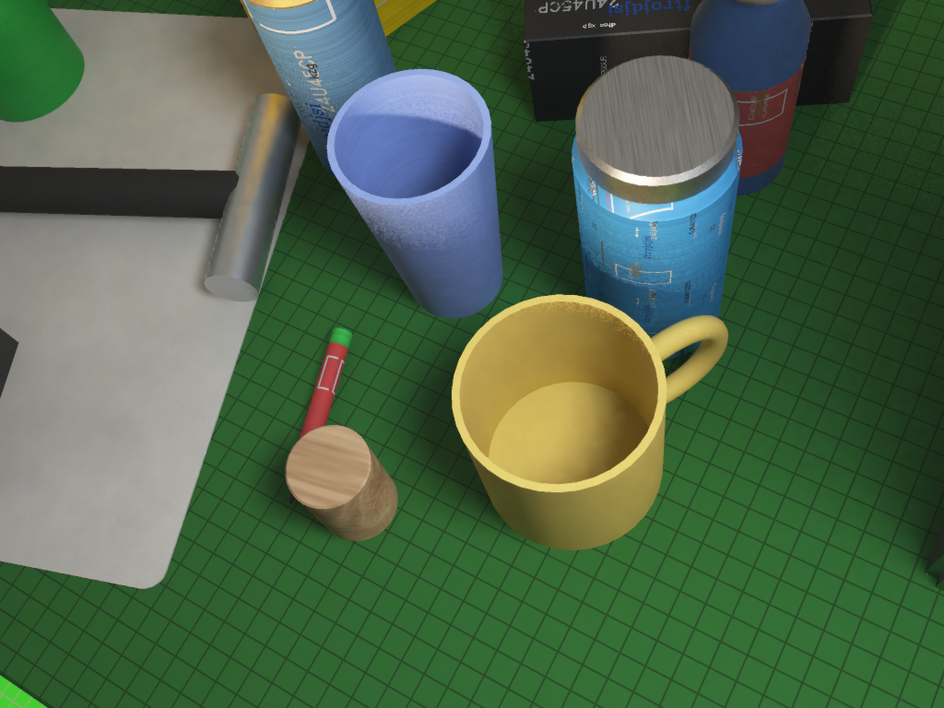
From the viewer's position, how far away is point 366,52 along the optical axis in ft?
1.46

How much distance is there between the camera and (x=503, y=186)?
0.51m

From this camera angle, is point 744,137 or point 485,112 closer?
point 485,112

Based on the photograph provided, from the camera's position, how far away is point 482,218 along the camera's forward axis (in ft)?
1.35

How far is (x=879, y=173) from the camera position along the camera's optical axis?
1.567 feet

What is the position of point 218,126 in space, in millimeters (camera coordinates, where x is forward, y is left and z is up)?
(554, 141, 127)

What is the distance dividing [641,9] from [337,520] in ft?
0.89

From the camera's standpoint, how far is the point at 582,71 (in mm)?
485

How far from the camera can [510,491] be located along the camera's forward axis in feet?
1.20

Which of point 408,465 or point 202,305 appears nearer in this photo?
point 408,465

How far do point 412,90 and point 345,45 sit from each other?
45 millimetres

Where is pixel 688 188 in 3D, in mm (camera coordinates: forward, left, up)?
(334, -73, 56)

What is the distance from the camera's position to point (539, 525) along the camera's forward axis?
0.40 meters

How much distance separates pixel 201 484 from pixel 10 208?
0.649 feet

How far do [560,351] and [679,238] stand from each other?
0.283 ft

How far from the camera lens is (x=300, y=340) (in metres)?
0.49

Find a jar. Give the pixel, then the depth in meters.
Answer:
[657, 189], 0.332 meters

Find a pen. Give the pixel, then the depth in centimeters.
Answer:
(326, 382), 46.5 centimeters

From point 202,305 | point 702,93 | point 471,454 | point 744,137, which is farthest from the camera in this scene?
point 202,305
